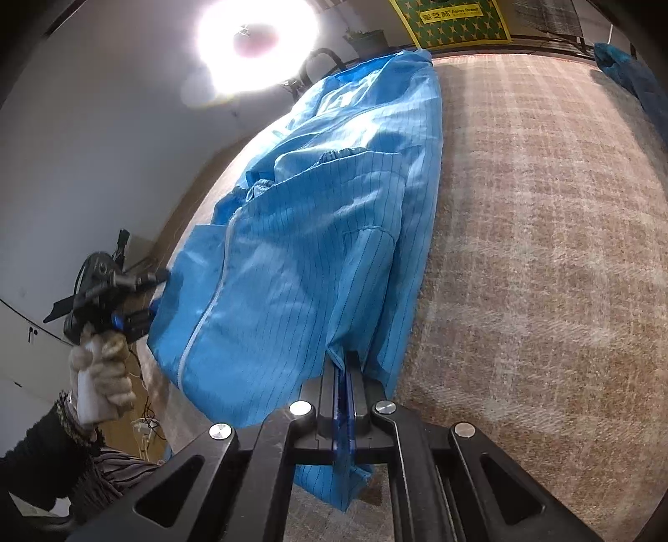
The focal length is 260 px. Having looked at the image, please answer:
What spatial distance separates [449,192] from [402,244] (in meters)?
0.059

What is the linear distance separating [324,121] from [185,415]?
1.136 ft

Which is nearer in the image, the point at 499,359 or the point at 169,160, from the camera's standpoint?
the point at 499,359

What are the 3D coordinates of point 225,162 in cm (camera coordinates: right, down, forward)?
(-95.3, -109.3, 189.7)

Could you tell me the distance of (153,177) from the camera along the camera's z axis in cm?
179.4

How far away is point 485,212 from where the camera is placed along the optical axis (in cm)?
13.4

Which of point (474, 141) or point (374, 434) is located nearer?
point (374, 434)

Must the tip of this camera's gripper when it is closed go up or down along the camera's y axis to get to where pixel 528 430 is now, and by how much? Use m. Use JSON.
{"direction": "down", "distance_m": 0.026}

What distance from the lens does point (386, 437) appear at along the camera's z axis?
70mm

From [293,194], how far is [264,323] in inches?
3.60

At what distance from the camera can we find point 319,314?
14.6 cm

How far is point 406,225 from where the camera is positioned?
5.64 inches

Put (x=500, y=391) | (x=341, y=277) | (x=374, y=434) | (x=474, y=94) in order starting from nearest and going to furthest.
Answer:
(x=374, y=434), (x=500, y=391), (x=341, y=277), (x=474, y=94)

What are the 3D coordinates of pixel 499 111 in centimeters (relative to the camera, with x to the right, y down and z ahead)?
(15.2, -16.5, 16.0)

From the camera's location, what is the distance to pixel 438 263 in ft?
0.459

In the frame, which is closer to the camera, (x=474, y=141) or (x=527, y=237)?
(x=527, y=237)

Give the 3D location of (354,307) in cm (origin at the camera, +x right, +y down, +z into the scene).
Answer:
(0.9, 0.9, 12.2)

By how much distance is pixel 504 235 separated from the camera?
0.122 metres

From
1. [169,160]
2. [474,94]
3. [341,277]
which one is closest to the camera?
[341,277]

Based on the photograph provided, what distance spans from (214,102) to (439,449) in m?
2.611

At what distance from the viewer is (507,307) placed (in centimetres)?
10.8

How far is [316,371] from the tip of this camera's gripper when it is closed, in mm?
16

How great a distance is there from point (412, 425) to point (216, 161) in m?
2.683

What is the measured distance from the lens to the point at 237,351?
0.161 m

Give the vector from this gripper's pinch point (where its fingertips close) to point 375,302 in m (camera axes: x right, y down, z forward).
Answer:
(0.019, -0.029, -0.003)

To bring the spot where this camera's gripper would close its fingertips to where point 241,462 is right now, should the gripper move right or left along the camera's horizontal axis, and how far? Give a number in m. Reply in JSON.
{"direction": "left", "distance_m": 0.030}

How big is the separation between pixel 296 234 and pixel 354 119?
144mm
